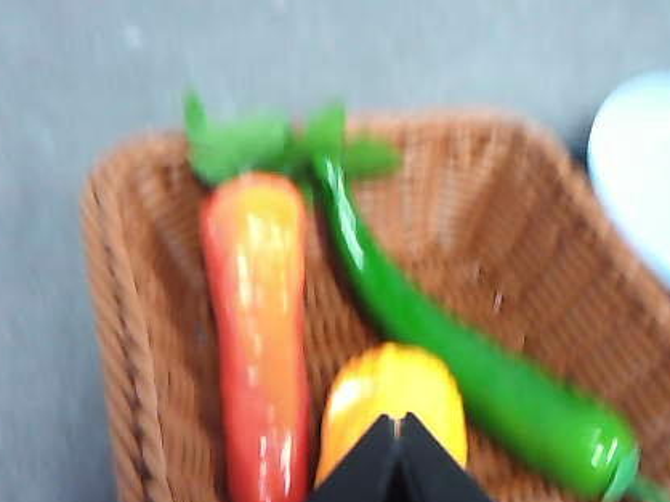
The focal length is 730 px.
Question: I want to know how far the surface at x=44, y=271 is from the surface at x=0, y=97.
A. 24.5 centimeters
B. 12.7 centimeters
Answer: B

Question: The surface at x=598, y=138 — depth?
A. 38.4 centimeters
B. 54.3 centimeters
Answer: A

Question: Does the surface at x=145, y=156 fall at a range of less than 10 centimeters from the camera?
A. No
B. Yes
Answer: A

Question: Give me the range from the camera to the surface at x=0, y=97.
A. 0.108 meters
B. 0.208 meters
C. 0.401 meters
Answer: C

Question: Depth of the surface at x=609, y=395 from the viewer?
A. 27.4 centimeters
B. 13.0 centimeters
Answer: A

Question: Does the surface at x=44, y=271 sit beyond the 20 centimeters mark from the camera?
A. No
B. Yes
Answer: B

